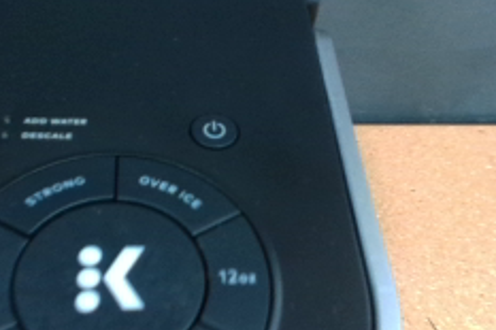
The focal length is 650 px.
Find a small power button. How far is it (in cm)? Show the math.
Location: (213, 130)
Endpoints: (192, 132), (237, 132)
Apparent span = 237 - 192 = 45 px
True span ≈ 1.1 cm
Distance = focal length * true span / apparent span = 650 * 1.1 / 45 = 15.9 cm
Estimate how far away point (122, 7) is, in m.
0.19
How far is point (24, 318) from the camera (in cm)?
12.6
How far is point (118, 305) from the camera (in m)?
0.13
